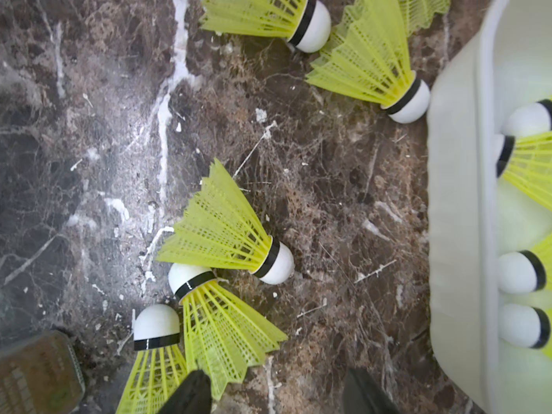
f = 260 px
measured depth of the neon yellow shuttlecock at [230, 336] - 14cm
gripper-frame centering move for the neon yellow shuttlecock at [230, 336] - 3cm to the left / 2cm down
